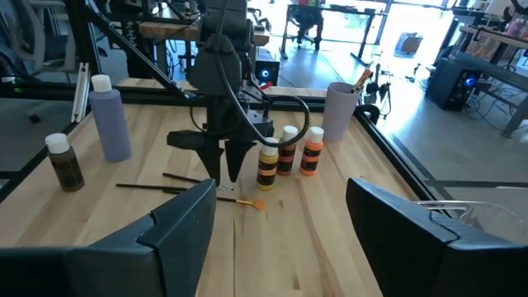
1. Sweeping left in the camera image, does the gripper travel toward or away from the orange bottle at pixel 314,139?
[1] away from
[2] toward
1
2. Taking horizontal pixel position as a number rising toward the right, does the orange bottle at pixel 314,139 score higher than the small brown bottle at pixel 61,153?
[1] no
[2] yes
2
